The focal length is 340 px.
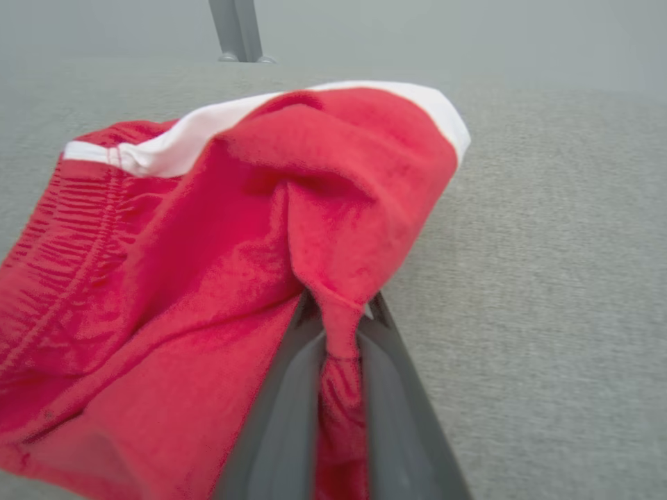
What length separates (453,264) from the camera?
157mm

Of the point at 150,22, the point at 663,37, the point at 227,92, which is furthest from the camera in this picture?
the point at 150,22

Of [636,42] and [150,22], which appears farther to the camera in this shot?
[150,22]

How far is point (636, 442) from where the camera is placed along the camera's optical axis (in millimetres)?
115

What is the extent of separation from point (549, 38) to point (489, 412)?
54.6 centimetres

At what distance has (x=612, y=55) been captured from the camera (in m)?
0.466

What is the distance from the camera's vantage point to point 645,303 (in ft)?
0.485

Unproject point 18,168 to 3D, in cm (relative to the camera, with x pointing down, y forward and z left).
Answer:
(-4.9, 19.5, 18.8)

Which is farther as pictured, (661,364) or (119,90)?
(119,90)

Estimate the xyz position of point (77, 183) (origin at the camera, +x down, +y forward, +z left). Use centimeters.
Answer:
(-2.7, 13.7, 10.6)

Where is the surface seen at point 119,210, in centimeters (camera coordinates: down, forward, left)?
(-1.6, 13.8, 8.8)

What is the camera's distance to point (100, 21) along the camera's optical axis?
0.562m

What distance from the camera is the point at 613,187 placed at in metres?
0.193

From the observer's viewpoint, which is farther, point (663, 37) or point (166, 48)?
point (166, 48)

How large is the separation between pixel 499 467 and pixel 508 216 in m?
0.115

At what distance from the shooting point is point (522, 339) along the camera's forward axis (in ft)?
0.447

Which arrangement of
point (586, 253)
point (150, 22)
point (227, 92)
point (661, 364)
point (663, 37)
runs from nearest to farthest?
point (661, 364) → point (586, 253) → point (227, 92) → point (663, 37) → point (150, 22)

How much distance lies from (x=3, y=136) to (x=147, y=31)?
0.467 meters

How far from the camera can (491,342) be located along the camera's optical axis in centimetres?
13.5

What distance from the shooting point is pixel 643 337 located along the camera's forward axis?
13.8cm

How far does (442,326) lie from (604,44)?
551mm

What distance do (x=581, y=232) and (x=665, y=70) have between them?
515 millimetres

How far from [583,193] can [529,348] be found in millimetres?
107
